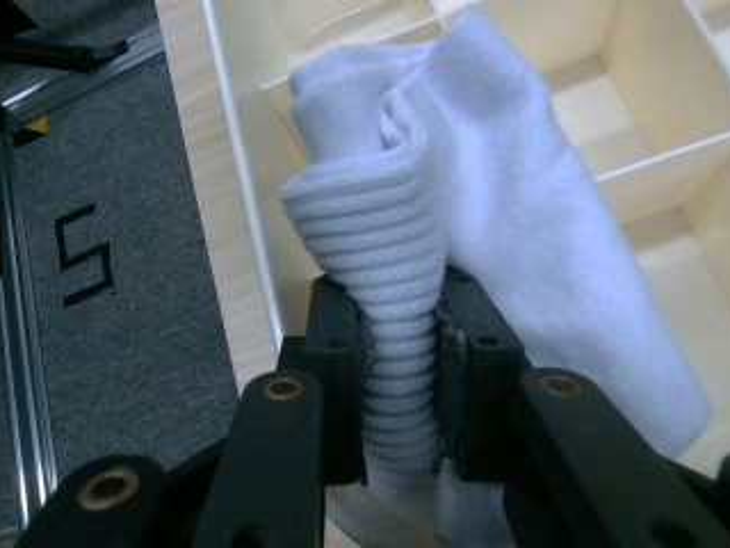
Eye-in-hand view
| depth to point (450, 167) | 0.093 m. |
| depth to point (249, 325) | 0.185 m. |
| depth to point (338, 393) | 0.077 m. |
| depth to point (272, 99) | 0.156 m. |
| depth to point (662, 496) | 0.051 m. |
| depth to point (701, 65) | 0.130 m. |
